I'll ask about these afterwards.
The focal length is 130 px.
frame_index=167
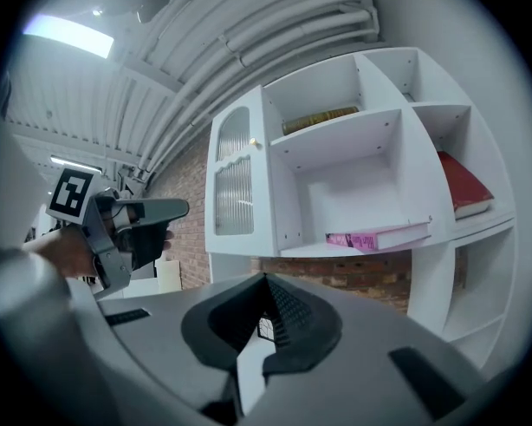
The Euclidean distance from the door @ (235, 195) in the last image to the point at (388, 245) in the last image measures 407 mm.
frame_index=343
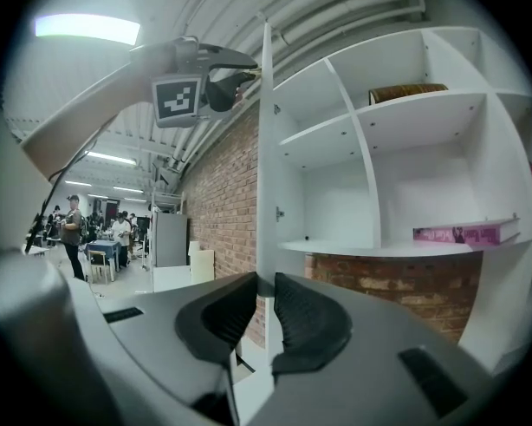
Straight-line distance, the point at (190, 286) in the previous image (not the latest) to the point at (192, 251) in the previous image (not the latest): 371 mm.
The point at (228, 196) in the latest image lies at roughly 1219 mm from the camera.
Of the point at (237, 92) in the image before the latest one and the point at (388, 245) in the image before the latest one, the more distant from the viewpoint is the point at (237, 92) in the image before the latest one.
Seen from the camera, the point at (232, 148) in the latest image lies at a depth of 1275 mm.
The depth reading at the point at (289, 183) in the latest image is 486 mm.
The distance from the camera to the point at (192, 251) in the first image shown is 1109 mm.
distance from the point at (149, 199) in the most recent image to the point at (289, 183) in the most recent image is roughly 6068 mm
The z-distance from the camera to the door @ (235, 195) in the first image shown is 419 mm.
